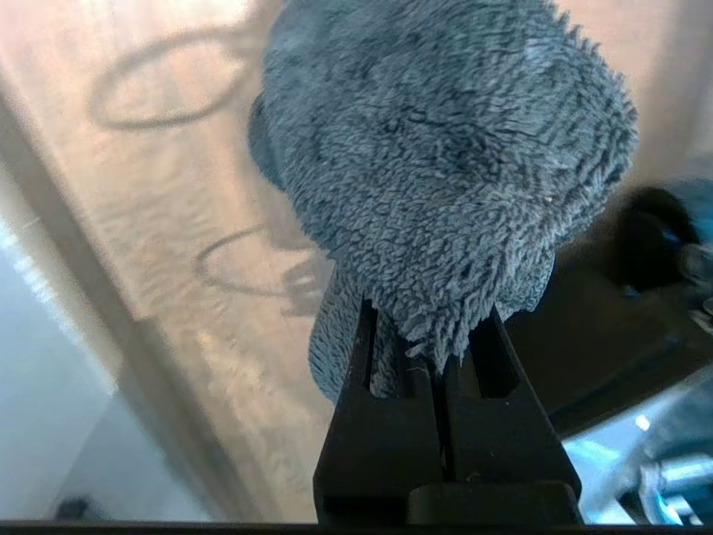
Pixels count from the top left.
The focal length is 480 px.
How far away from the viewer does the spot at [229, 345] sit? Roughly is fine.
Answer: 584 mm
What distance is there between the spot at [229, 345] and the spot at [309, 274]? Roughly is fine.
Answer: 140 mm
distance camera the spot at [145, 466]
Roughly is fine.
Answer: 541 mm
